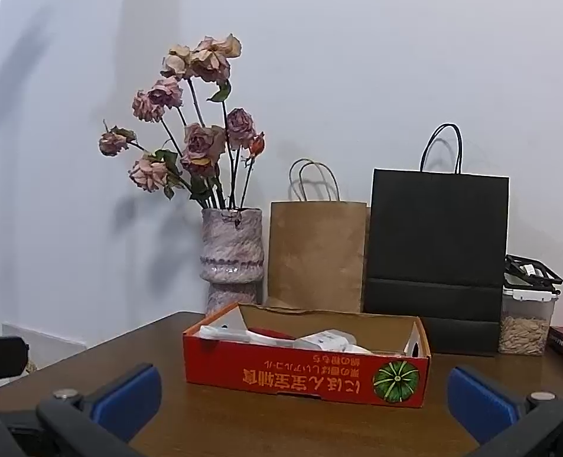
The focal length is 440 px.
> Which is farther out, the spot at pixel [400, 178] or the brown wooden table at [282, 421]?
the spot at pixel [400, 178]
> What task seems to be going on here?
Possibly reaching for something on the table
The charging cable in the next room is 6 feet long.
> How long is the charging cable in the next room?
6 feet
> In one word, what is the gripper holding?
Nothing
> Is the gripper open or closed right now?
The gripper is open, with its two blue-padded fingers wide apart.
> How far does the camera sit from the spot at pixel [6, 224], in metres?
1.244m
> If you measured from the camera, would the shallow red cardboard box at [305, 377] or the grain container at [524, 322] be closer?
the shallow red cardboard box
> What is the distance between the camera and the spot at pixel [17, 10], in metres?
1.236m
